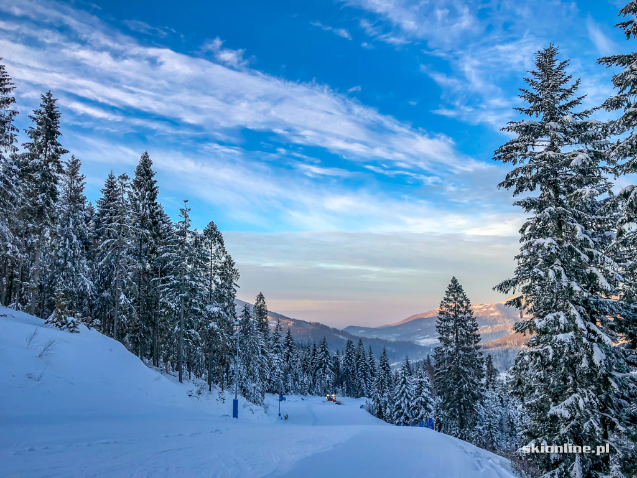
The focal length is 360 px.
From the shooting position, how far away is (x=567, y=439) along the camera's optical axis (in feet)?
36.4

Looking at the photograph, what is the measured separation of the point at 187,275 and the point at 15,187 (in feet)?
40.5

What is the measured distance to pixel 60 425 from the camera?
8.87 m

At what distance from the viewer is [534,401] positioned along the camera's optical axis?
1243 cm

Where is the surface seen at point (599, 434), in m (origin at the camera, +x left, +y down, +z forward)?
(-8.55, 5.93, 10.82)

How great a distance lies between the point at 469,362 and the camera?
3212 centimetres

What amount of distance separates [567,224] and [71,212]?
3539 centimetres

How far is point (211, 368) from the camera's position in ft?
119

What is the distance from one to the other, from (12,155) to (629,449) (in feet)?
125

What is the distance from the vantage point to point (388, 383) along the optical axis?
70.2 metres

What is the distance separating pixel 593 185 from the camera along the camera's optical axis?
12.8m

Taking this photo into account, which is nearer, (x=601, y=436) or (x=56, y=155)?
(x=601, y=436)

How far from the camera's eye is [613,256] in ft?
45.9

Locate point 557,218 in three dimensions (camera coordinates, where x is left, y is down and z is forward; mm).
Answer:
(-8481, -741, 12641)

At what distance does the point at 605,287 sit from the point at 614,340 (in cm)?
220

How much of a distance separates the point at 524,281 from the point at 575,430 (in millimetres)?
4891

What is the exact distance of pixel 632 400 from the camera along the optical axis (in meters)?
11.5

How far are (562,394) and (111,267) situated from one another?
33.1m

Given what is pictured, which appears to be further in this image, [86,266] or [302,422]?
[302,422]

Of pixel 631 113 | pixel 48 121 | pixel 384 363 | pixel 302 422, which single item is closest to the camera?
pixel 631 113

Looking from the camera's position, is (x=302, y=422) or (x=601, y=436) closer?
(x=601, y=436)

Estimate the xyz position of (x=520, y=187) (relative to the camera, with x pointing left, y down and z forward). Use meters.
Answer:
(-7.76, -2.00, 13.66)

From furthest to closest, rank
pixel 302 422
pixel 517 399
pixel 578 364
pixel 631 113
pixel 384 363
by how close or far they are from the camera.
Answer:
pixel 384 363 > pixel 302 422 > pixel 517 399 > pixel 578 364 > pixel 631 113
